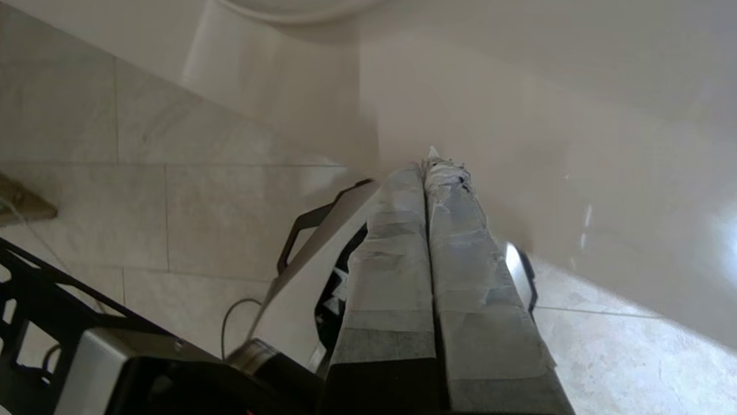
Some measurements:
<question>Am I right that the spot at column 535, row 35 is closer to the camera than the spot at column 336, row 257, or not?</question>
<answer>Yep.</answer>
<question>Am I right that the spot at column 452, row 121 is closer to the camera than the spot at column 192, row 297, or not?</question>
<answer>Yep.</answer>
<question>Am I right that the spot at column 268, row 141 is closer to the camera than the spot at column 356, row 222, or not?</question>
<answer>Nope.</answer>
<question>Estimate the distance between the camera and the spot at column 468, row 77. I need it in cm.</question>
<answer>23.5</answer>
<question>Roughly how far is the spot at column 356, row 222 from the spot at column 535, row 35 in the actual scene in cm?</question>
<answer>78.6</answer>
